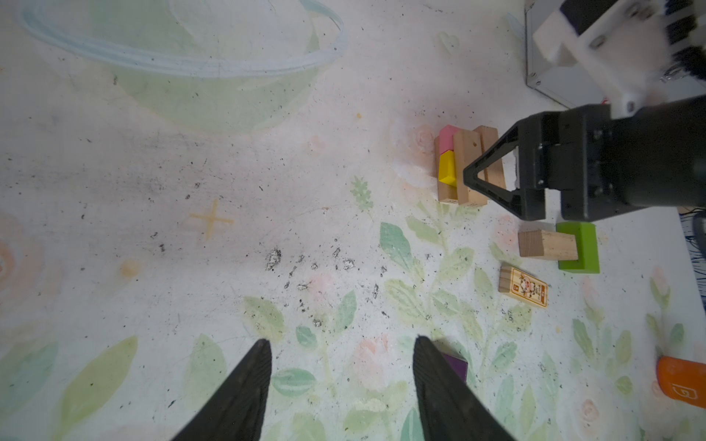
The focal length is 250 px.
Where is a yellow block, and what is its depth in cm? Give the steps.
Location: (447, 161)
Edges: (447, 151), (447, 184)
Size in the image = 184 − 151 = 33 px
Actual size ≈ 3.4 cm
Depth = focal length × actual size / size in the image = 250 × 3.4 / 33 = 25.8 cm
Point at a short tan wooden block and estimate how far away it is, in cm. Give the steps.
Location: (550, 245)
Edges: (546, 259), (549, 231)
Size in the image = √((549 − 546)² + (259 − 231)²) = 28 px
Actual size ≈ 3.2 cm
Depth = focal length × actual size / size in the image = 250 × 3.2 / 28 = 28.6 cm
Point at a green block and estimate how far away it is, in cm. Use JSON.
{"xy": [587, 265], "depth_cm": 30.7}
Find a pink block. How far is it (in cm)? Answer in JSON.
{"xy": [447, 132], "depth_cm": 27.5}
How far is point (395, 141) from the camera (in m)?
0.28
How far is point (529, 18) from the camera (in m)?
0.41
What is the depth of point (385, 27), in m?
0.32
